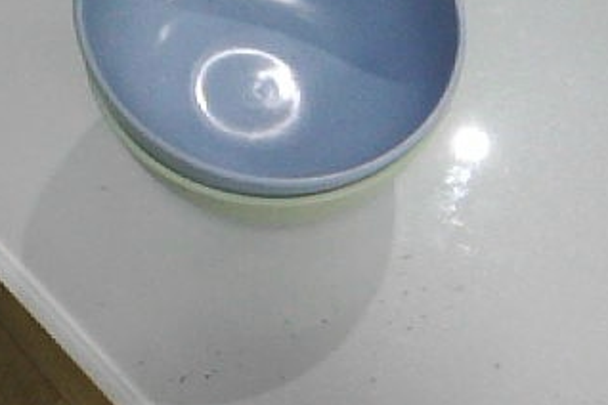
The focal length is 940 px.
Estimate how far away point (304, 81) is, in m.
0.378
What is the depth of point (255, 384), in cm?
34.3
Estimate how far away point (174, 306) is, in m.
0.354
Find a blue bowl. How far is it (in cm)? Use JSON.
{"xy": [270, 12], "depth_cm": 38.1}
